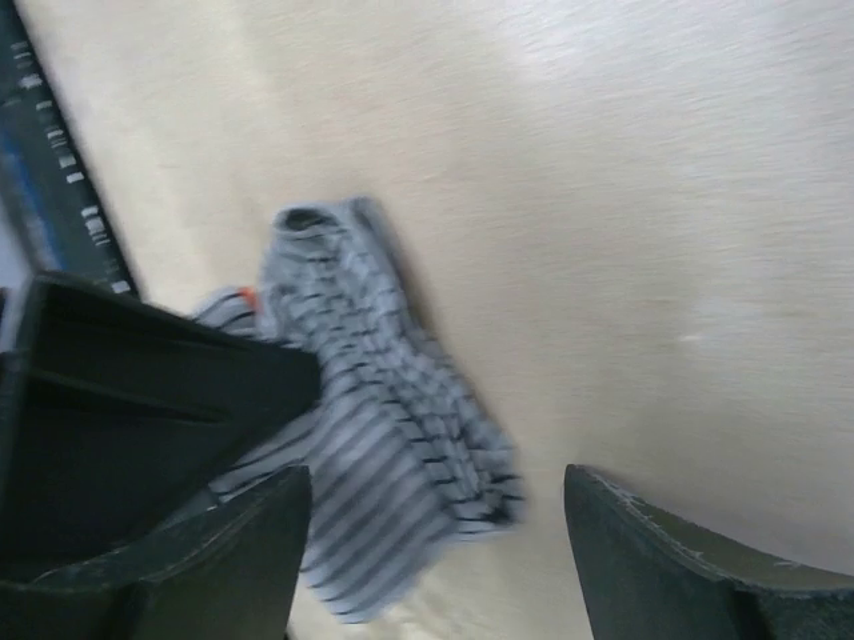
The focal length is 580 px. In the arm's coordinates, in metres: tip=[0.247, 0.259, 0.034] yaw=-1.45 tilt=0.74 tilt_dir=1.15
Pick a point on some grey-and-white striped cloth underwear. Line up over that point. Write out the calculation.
Grey-and-white striped cloth underwear: pixel (398, 443)
Spot straight below the gripper: (486, 430)
Error right in the picture ≈ -0.020 m
Error up in the picture ≈ -0.004 m
Picture right, in the arm's axes = (cos(yaw), sin(yaw)) = (cos(-1.45), sin(-1.45)) = (0.121, -0.993)
Picture up, in the arm's axes = (-sin(yaw), cos(yaw)) = (0.993, 0.121)
Move = error right * picture right + error up * picture up = -0.020 * (0.121, -0.993) + (-0.004) * (0.993, 0.121) = (-0.006, 0.019) m
Goal = tip + move = (0.247, 0.259) + (-0.006, 0.019) = (0.241, 0.278) m
Distance to move = sqrt((-0.006)^2 + 0.019^2) = 0.01992 m
Lined up before the move (within 0.02 m)? 0.01992 < 0.02, so yes
